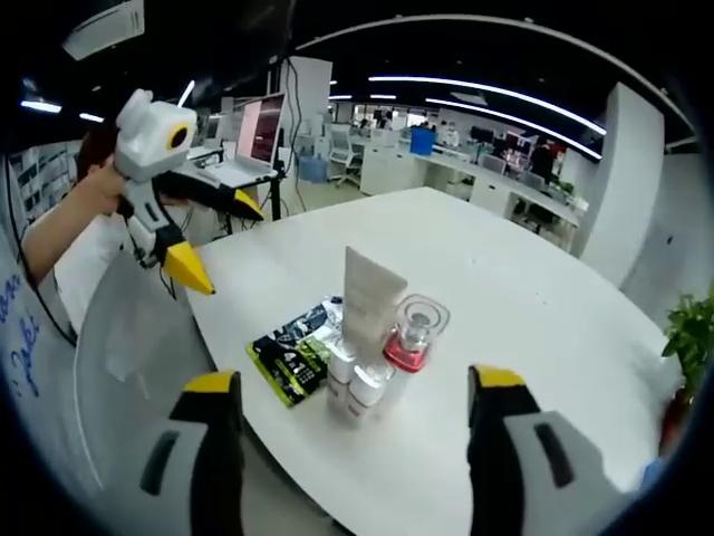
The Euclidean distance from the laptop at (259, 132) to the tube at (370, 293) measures 26.8 inches.
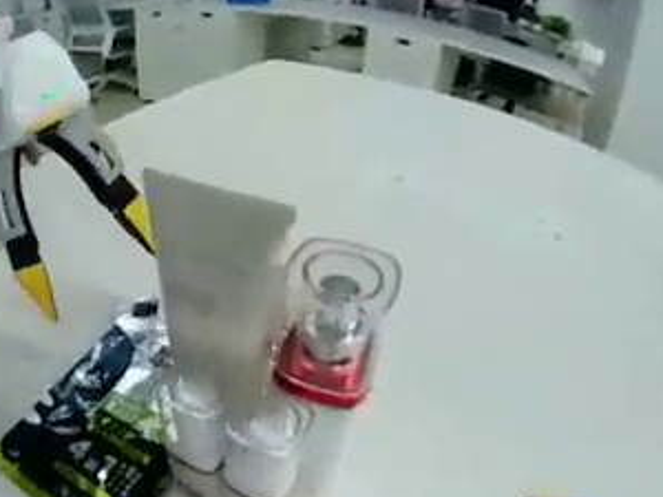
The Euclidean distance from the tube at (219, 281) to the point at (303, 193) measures 15.3 inches.
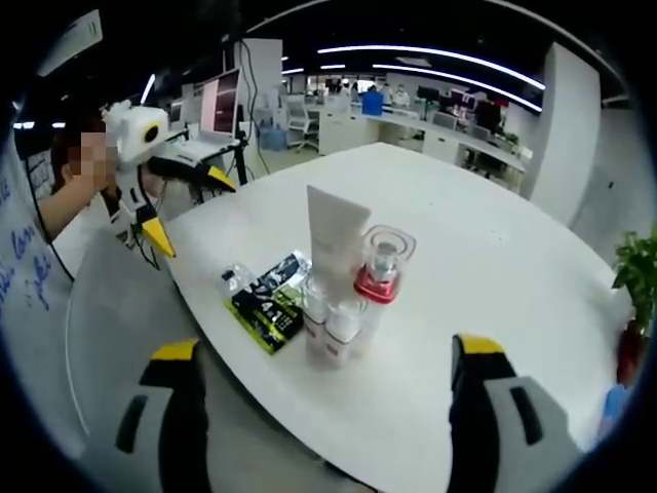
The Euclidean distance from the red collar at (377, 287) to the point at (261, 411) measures 7.9 inches.
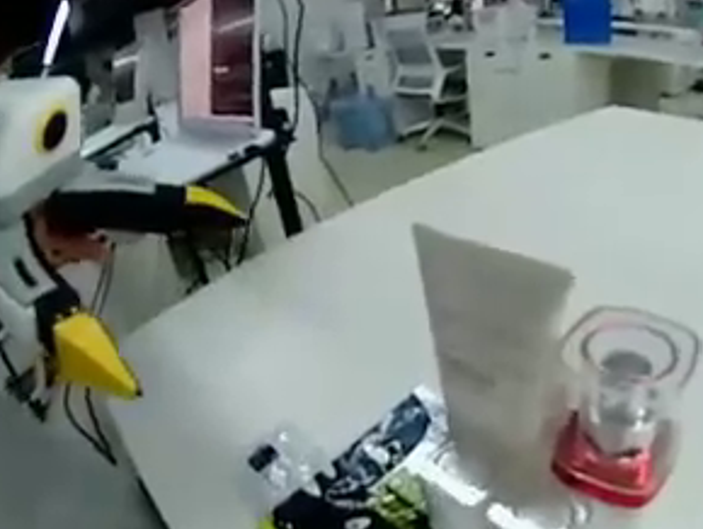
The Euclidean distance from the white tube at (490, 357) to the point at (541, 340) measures 0.9 inches.
